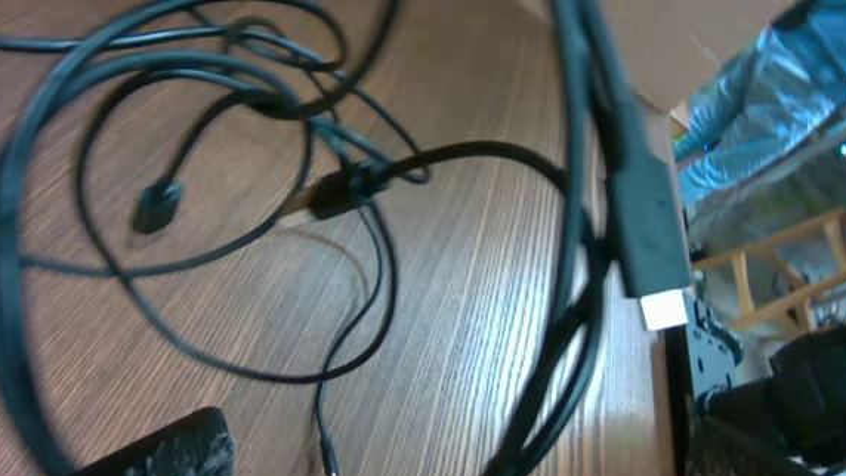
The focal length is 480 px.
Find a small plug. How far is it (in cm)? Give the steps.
Pixel: (160, 197)
Edge pixels: (146, 234), (165, 185)
Apparent size = sqrt((165 - 146)**2 + (234 - 185)**2) = 53 px
Actual size ~ 3.2 cm
Depth = focal length * actual size / apparent size = 480 * 3.2 / 53 = 29.0 cm
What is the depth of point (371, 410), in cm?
29.4
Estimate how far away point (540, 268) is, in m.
0.44
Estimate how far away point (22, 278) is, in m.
0.23
